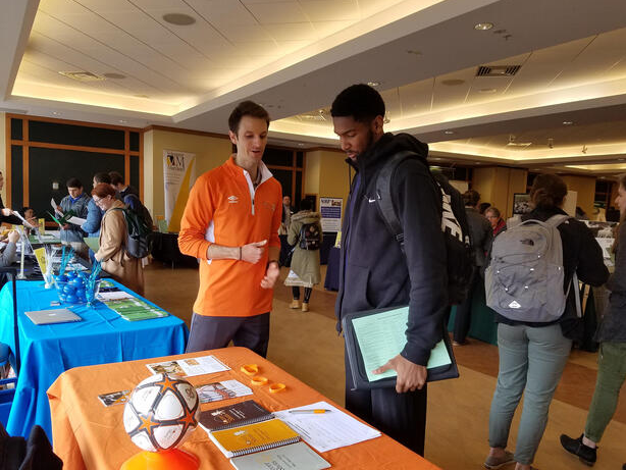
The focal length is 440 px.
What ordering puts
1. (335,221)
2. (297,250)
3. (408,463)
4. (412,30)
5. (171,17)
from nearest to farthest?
(408,463)
(412,30)
(171,17)
(297,250)
(335,221)

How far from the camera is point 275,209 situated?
81.4 inches

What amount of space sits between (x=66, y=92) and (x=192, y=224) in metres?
7.56

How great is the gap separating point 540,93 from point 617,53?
5.70ft

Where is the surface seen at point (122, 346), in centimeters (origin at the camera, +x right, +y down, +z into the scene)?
(-85, 49, 194)

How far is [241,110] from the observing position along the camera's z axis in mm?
1818

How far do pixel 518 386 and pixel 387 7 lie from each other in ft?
11.5

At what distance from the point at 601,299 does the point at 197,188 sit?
3.70 metres

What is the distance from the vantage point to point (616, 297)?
2.23 m

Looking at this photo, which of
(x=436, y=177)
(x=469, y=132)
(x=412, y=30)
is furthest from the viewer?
(x=469, y=132)

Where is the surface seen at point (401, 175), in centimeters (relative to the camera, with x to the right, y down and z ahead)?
(23, -16, 117)

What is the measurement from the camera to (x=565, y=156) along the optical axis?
38.9 ft

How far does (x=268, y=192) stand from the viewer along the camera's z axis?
6.52ft

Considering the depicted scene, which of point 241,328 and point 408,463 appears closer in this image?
point 408,463

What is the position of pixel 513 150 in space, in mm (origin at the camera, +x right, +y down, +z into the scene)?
(5771, -2440, 12642)

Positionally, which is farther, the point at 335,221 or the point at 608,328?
the point at 335,221

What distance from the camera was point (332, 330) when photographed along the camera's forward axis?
15.2 feet

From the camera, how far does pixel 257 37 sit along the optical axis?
16.4 ft

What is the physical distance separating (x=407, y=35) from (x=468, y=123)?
14.2 feet

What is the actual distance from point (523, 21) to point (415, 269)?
3223mm

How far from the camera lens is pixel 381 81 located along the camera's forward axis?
16.9 ft

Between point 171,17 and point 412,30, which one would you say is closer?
point 412,30

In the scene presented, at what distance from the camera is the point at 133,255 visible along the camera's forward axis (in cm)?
309
